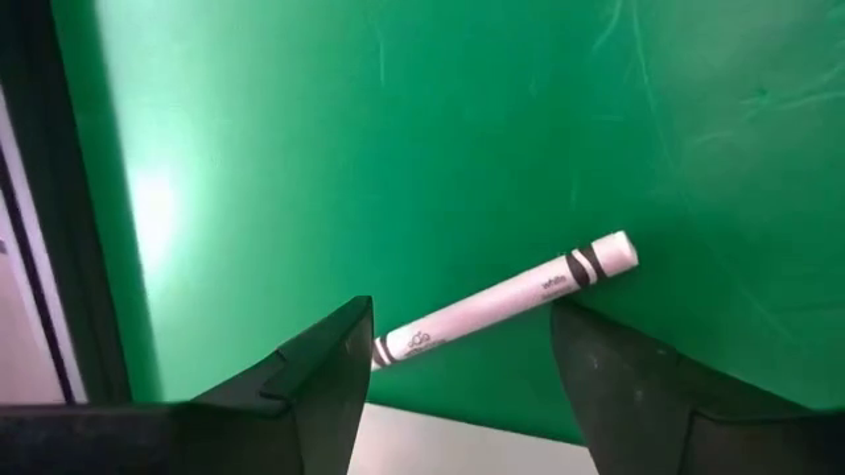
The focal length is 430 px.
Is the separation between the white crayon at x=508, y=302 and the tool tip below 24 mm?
Yes.

